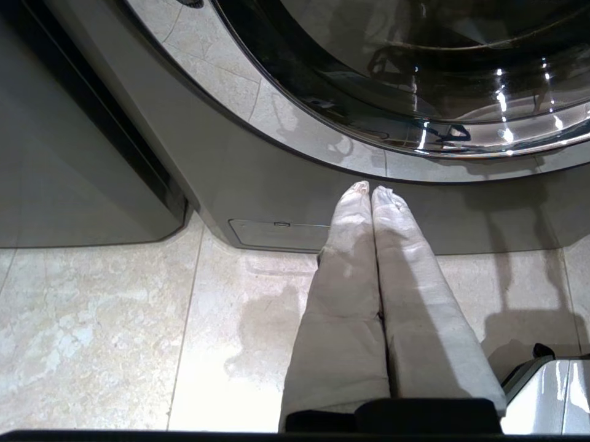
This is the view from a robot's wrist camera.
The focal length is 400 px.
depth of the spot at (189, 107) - 367 mm.
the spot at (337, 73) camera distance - 337 mm.
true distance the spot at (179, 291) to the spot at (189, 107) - 437 mm.
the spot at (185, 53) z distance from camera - 301 mm.
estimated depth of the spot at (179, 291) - 727 mm.
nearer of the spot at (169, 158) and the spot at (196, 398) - The spot at (169, 158).
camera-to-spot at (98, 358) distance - 696 mm.
